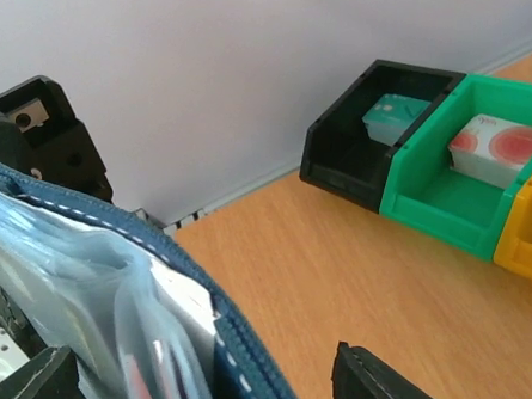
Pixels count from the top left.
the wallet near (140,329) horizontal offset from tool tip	0.5 in left.
